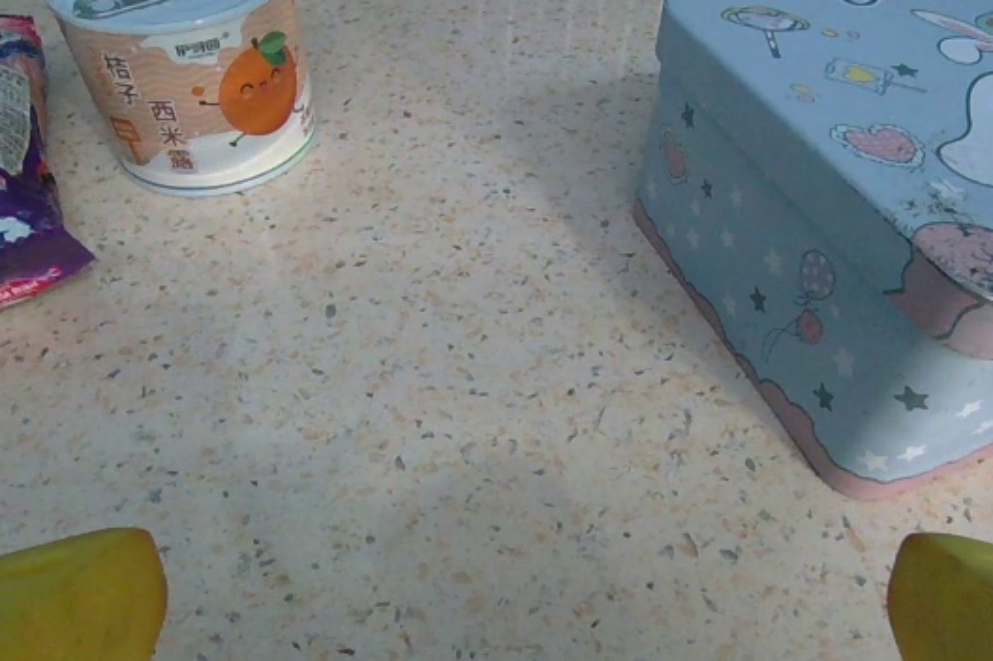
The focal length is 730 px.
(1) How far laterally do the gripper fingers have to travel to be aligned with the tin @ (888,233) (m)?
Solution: right by 0.071 metres
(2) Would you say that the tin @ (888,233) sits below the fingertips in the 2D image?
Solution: no
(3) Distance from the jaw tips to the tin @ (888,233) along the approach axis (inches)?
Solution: 2.6 inches
